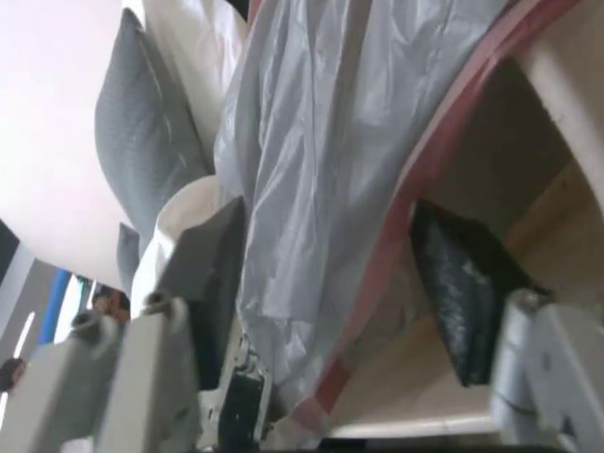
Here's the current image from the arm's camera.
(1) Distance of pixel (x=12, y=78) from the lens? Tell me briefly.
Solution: Roughly 1.25 meters.
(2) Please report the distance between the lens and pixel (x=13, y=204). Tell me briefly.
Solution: Maybe 2.32 meters.
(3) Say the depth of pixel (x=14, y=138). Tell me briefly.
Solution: It's about 1.61 meters away.
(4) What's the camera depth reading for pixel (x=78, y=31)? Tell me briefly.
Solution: 1.01 meters or so.
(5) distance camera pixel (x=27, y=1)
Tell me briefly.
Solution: Around 0.95 meters.
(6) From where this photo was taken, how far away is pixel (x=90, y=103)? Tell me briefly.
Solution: Pixel (x=90, y=103) sits about 1.28 meters away.
